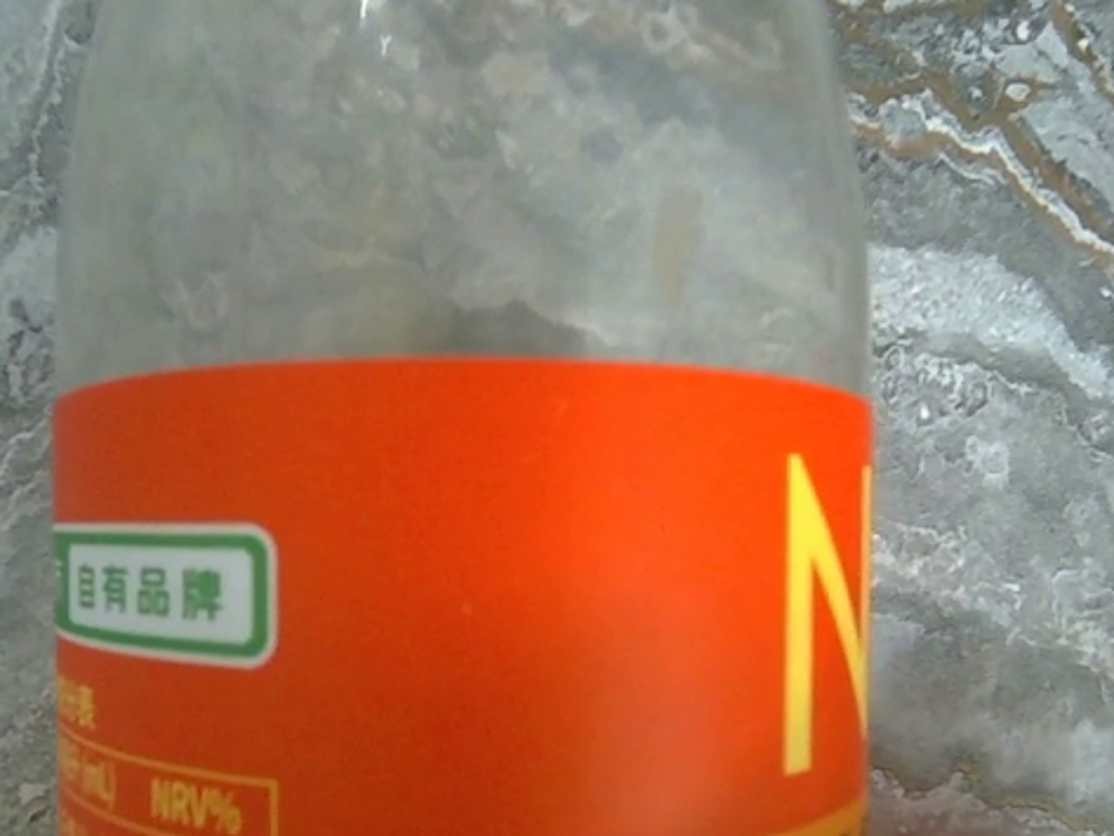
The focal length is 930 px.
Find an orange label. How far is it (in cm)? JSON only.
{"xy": [462, 707], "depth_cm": 4.6}
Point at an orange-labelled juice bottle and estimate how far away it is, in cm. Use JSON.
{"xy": [467, 425], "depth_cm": 4.6}
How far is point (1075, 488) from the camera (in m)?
0.114
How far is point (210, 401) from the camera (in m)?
0.049
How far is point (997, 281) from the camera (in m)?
0.111
